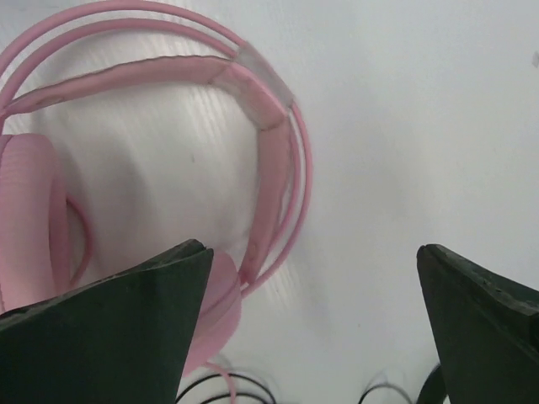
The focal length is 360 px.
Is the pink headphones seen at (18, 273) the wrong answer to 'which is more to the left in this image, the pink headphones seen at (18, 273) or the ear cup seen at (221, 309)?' no
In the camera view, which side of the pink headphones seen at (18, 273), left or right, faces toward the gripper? right
